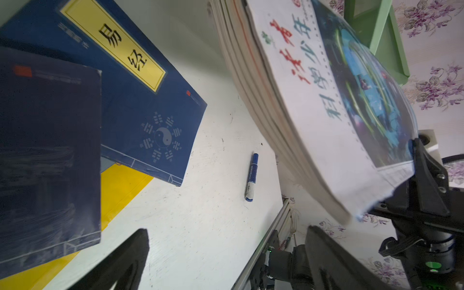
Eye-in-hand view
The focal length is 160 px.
If the camera image were accidentally flipped horizontally once, which side of the gripper would the navy book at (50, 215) be on, right or left? Answer: right
From the camera's view, which side of the gripper, right or left, is opposite the side the navy book is on? Answer: right
